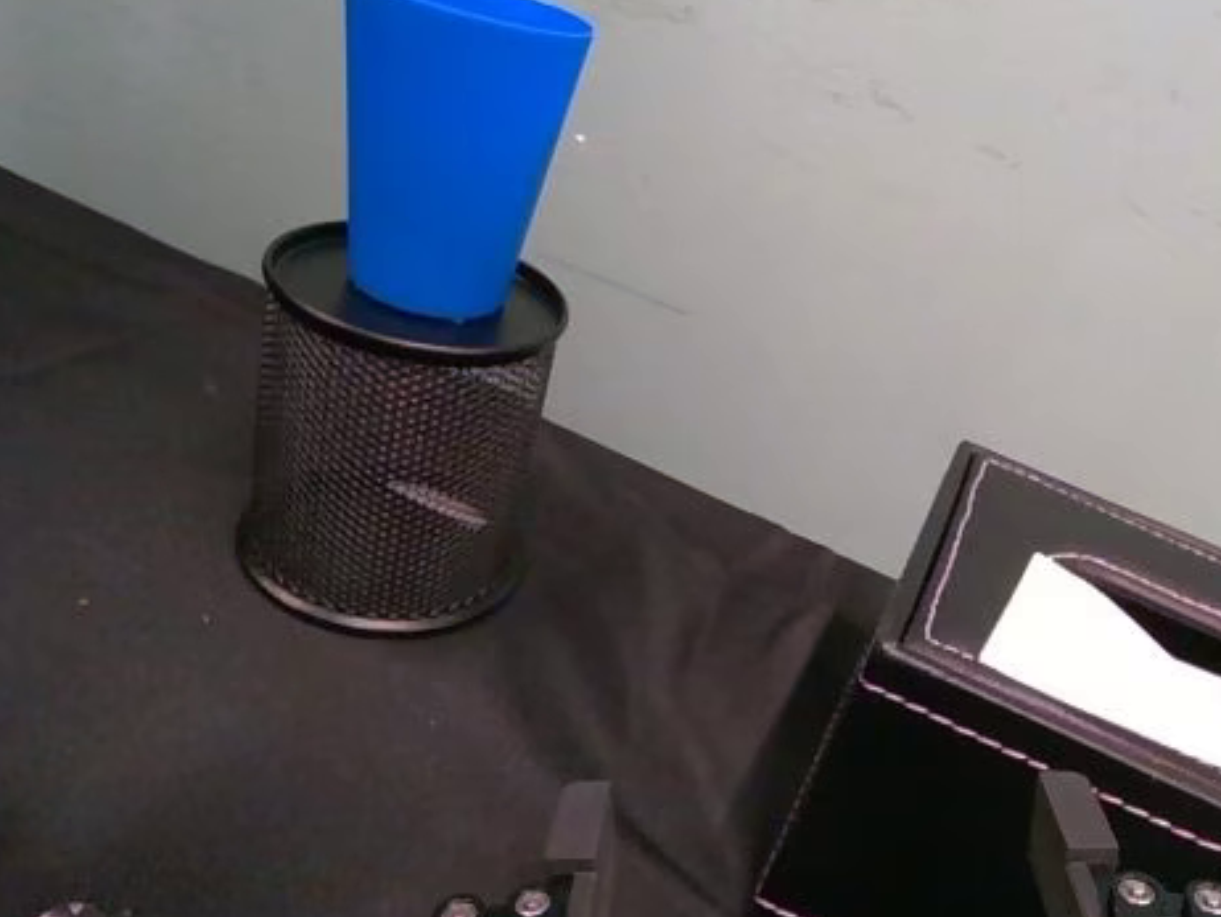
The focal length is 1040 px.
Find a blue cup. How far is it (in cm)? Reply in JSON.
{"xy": [463, 62], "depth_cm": 24.4}
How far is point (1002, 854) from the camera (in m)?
0.227
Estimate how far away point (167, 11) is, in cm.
78.2
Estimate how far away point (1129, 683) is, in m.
0.232
